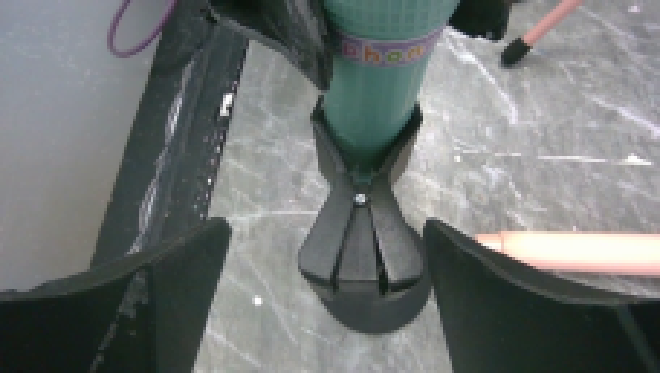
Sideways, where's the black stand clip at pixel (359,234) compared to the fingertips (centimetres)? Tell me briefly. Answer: Estimate: 1.4 centimeters right.
